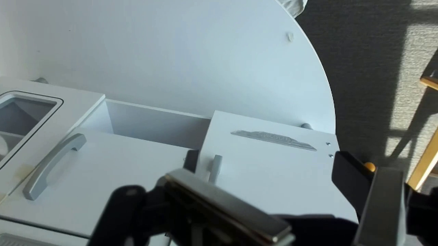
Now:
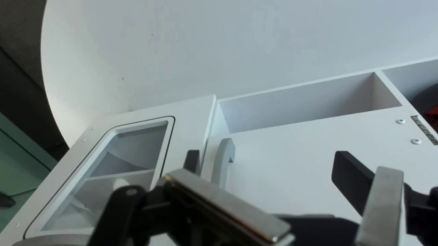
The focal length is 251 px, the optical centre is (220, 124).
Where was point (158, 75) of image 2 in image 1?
[69, 60]
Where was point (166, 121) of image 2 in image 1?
[55, 102]
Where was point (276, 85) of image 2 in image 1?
[159, 101]
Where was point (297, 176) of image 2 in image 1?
[106, 173]
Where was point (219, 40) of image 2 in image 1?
[121, 55]
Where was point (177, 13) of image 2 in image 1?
[91, 24]
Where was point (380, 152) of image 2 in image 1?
[159, 173]
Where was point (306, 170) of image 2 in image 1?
[113, 170]
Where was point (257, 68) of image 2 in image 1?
[147, 85]
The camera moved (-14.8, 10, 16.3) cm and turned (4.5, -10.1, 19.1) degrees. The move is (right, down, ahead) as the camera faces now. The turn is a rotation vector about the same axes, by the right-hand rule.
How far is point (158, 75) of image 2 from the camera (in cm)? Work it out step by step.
Match in image 1: (69, 60)
Lens distortion: small
Corrected for the turn = (69, 60) rotated by (-4.5, 10.1, -19.1) degrees = (116, 126)
Disparity in y = 126 - 75 = 51 px
Pixels from centre = 126 - 124 = 2 px
Depth = (focal length · move down - pixels from centre · move ahead) / disparity = (251 · 10 - 2 · 16.3) / 51 = (2510 - 32.6) / 51 = 2477.4 / 51 = 48.6 cm
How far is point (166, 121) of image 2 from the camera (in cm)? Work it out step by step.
Match in image 1: (55, 102)
Lens distortion: small
Corrected for the turn = (55, 102) rotated by (-4.5, 10.1, -19.1) degrees = (116, 166)
Disparity in x = 116 - 166 = -50 px
Pixels from centre = 116 - 220 = -104 px
Depth = (focal length · move right - pixels from centre · move ahead) / disparity = (251 · (-14.8) - (-104) · 16.3) / (-50) = (-3714.8 - (-1695.2)) / (-50) = -2019.6 / (-50) = 40.4 cm
